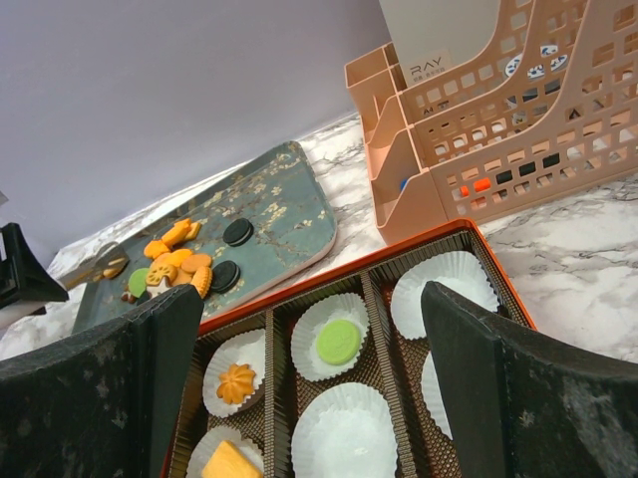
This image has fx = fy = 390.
**Question:** In which direction, rightward or leftward from the camera, would a sideways sweep of the green round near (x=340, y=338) bring it into contact with the orange flower cookie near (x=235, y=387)?
**Answer:** leftward

**Question:** Using column numbers that increase to the right, is the column of the orange flower cookie the smaller number compared with the green round?
**Answer:** yes

